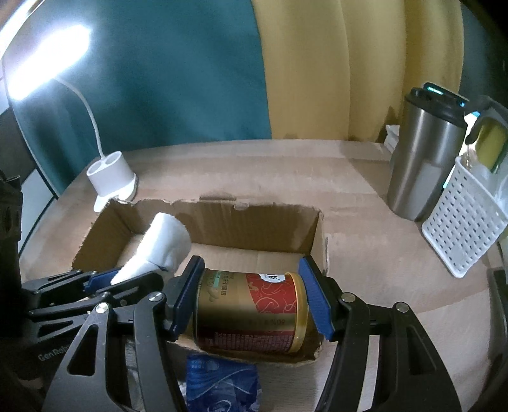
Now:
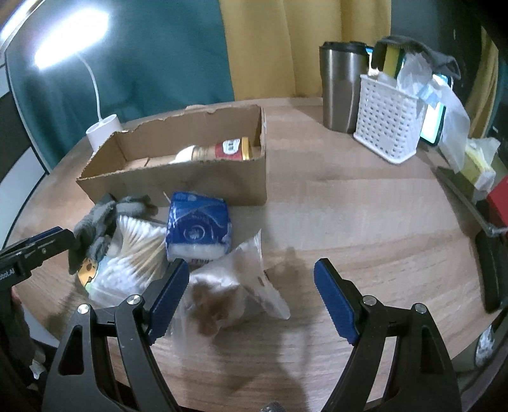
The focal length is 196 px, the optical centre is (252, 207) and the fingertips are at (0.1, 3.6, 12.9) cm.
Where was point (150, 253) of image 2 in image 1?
out of view
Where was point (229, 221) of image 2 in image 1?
[259, 387]
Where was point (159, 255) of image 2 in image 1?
out of view
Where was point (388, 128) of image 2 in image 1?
[467, 241]
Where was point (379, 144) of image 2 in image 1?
[450, 253]
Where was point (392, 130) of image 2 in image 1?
[472, 246]
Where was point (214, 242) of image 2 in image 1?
[241, 410]
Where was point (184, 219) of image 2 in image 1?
[206, 395]
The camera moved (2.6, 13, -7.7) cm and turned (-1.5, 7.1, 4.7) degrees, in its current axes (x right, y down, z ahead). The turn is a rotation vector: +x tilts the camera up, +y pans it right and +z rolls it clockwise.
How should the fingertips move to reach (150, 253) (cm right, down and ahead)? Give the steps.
Same point in image 1: out of view, so can't triangulate
Estimated depth ~ 15.1 cm
Right of the camera ~ -8.9 cm
Down from the camera ~ 4.0 cm
From the fingertips = (right, down, depth) - fingertips = (-8.9, 4.0, 15.1) - (0.1, 3.6, 12.9) = (-9.0, 0.4, 2.2) cm
Between the fingers? no
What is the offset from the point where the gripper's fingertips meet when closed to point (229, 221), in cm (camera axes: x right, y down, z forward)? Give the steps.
Same point in image 1: (259, 387)
Lens distortion: too large to triangulate
Estimated depth ~ 18.6 cm
Right of the camera = (x - centre x) * depth / focal length = (229 - 252) * 18.6 / 196 = -2.2 cm
Down from the camera = (y - centre y) * depth / focal length = (221 - 207) * 18.6 / 196 = 1.3 cm
From the fingertips = (right, down, depth) - fingertips = (-2.2, 1.3, 18.6) - (0.1, 3.6, 12.9) = (-2.3, -2.3, 5.7) cm
Between the fingers? no
